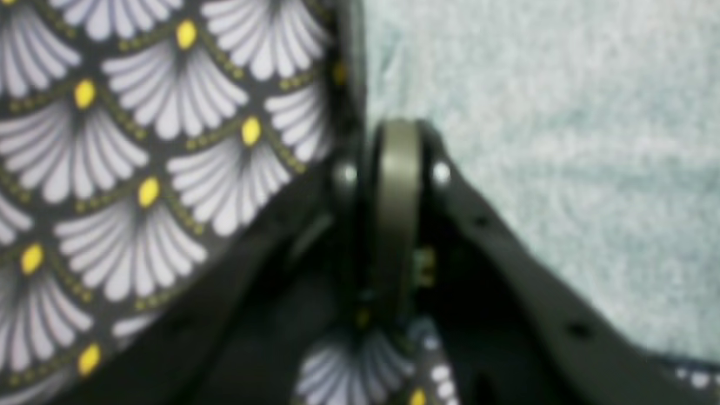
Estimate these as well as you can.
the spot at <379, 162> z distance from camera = 10 cm
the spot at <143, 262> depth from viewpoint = 11 cm
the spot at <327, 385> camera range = 12 cm
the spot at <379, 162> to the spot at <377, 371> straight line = 5 cm
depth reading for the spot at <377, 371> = 12 cm
